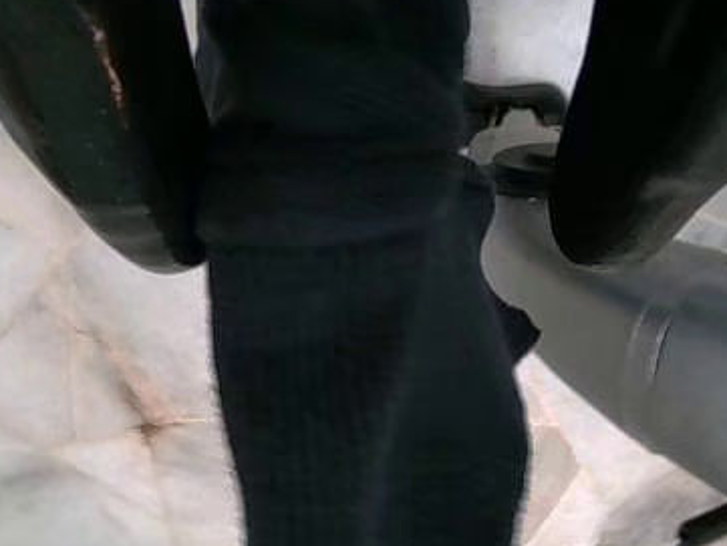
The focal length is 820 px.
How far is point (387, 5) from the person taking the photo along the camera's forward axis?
0.092 metres

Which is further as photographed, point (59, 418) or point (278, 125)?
point (59, 418)

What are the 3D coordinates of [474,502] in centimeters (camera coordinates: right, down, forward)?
(1.1, 2.4, 8.4)

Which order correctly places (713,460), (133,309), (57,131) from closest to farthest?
(57,131), (713,460), (133,309)

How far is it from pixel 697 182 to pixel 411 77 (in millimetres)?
31

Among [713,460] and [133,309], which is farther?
[133,309]

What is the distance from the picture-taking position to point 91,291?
0.806 m

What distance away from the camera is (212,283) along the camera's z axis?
8.0 cm

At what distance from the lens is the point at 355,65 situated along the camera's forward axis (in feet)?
0.284

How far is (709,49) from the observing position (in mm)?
65

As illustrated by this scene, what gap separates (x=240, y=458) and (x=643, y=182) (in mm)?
48

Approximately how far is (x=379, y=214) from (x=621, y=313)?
0.746ft

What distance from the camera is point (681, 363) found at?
265 millimetres

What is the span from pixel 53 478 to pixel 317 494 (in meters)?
0.890

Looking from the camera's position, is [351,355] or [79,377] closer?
[351,355]

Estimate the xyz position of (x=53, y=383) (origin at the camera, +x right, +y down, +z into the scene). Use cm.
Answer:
(-32.2, 11.6, 83.5)

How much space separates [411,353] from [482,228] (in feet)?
0.067

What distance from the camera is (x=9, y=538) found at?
0.896 meters

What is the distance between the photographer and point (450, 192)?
0.086 metres

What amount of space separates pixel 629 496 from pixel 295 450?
955 millimetres

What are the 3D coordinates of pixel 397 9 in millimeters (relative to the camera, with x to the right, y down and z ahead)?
(4, -30, 93)

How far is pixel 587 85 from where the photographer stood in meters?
0.092

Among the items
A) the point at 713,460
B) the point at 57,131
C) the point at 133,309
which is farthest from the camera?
the point at 133,309
